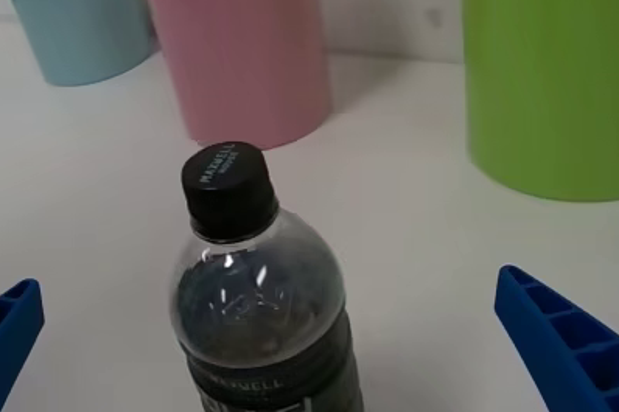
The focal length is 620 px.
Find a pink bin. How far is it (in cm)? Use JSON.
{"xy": [230, 5], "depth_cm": 49.6}
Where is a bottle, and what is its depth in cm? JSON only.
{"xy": [265, 344], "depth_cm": 21.2}
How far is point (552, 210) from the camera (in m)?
0.425
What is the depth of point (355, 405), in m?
0.257
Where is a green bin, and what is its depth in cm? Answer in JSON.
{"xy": [557, 33], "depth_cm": 37.8}
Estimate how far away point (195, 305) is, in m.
0.219
